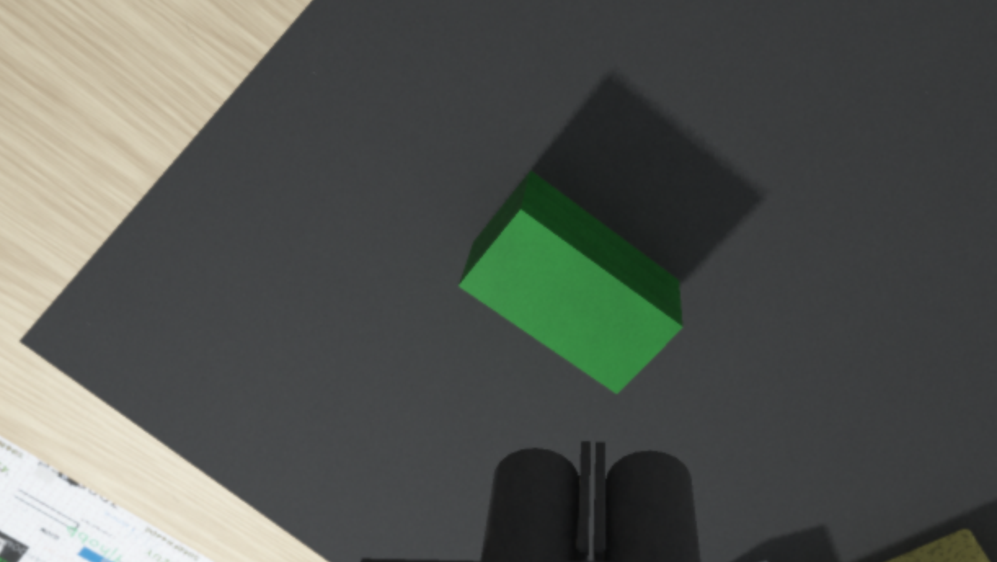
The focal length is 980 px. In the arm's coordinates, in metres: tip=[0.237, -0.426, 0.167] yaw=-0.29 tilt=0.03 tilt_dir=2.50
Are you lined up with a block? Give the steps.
Block: pixel (573, 285)
Going straight down, the gripper lands at: (618, 46)
Error right in the image ≈ -0.013 m
Error up in the image ≈ -0.075 m
Image right, in the arm's axes = (cos(yaw), sin(yaw)) = (cos(-0.29), sin(-0.29)) = (0.958, -0.286)
Image up, in the arm's axes = (-sin(yaw), cos(yaw)) = (0.286, 0.958)
Move = error right * image right + error up * image up = -0.013 * (0.958, -0.286) + (-0.075) * (0.286, 0.958) = (-0.034, -0.068) m
New position = tip + move = (0.237, -0.426) + (-0.034, -0.068) = (0.203, -0.494) m
Length of the move = sqrt((-0.034)^2 + (-0.068)^2) = 0.076 m
Lined up (within 0.02 m)? 0.076 >= 0.02, so no
